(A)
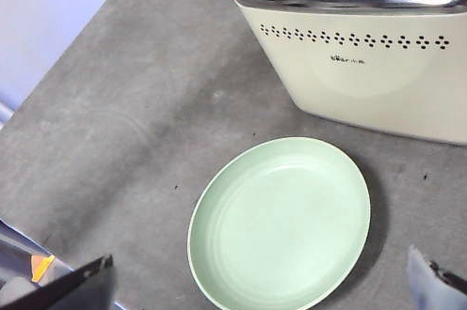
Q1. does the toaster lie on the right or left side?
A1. right

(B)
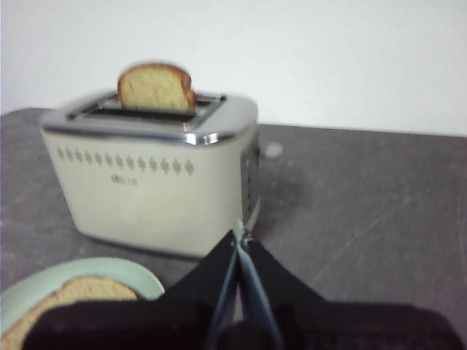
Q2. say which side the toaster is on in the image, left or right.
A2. left

